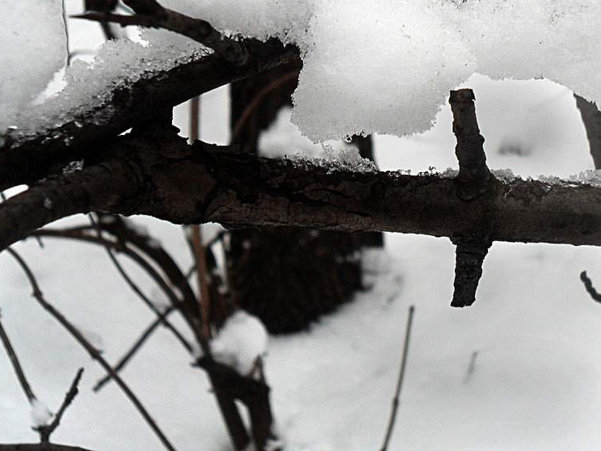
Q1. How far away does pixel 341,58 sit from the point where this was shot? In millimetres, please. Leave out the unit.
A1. 440

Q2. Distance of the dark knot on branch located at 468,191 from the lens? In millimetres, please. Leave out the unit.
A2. 448

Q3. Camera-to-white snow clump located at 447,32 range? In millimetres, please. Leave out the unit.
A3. 447

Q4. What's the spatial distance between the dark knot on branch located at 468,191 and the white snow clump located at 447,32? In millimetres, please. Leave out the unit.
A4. 86

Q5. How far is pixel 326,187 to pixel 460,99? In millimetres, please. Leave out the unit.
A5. 84

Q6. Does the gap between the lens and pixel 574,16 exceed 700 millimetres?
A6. No

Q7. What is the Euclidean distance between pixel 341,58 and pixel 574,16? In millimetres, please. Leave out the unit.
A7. 134

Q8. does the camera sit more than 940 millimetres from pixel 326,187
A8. No

